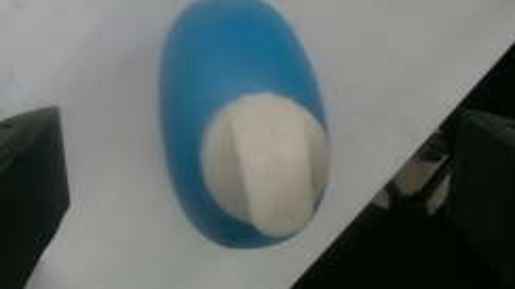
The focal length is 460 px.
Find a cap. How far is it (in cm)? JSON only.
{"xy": [266, 163], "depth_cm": 10.7}
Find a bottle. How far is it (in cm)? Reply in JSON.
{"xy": [243, 112], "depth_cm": 11.4}
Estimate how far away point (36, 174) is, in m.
0.088
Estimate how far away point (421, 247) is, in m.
0.423
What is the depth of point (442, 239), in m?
0.426
